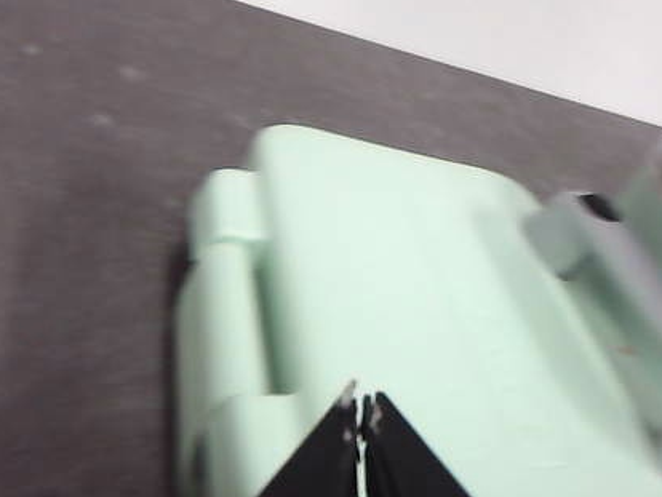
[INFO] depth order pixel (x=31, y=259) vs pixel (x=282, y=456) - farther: pixel (x=31, y=259)
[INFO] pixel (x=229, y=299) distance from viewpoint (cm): 27.3
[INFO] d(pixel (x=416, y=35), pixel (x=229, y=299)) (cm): 56.7
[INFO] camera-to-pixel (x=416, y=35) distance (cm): 76.7
